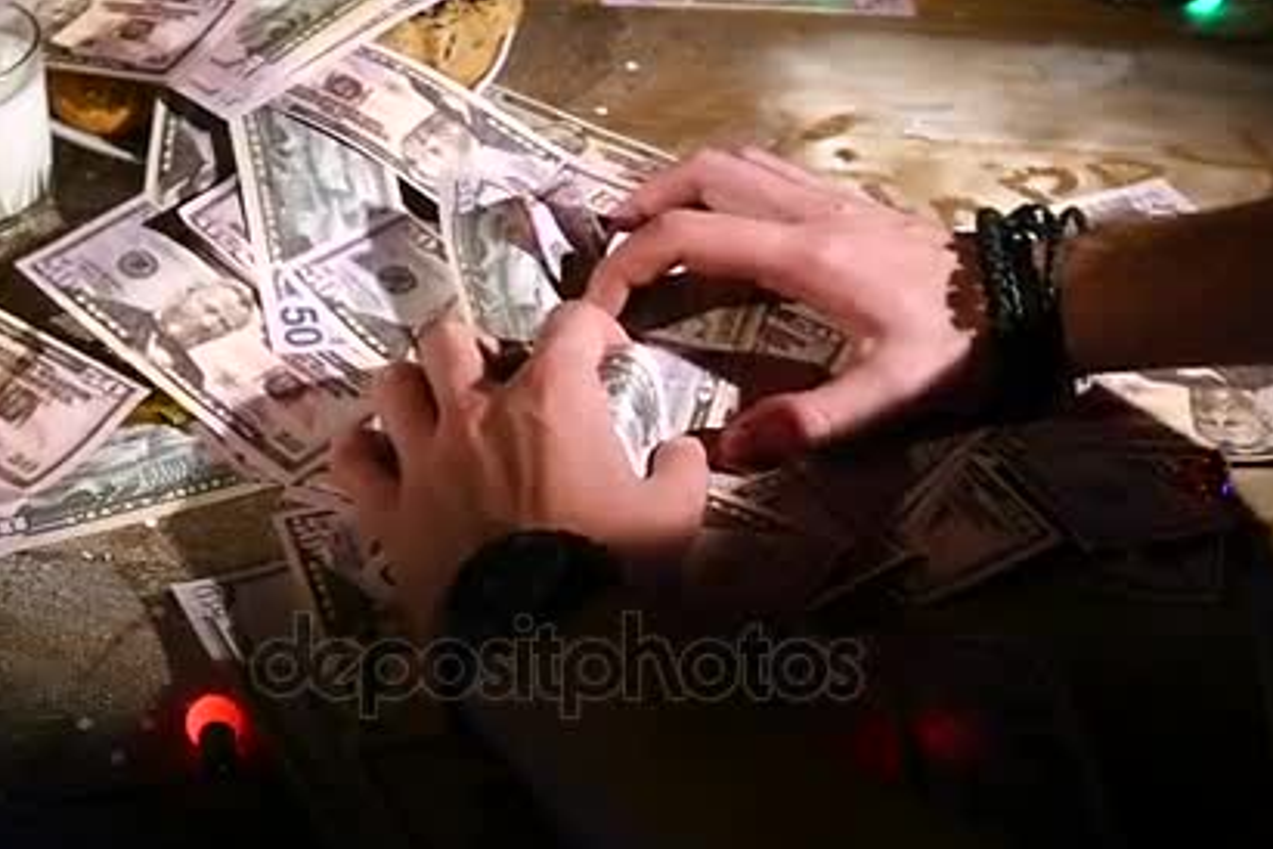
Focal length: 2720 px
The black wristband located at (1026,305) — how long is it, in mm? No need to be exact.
72 millimetres.

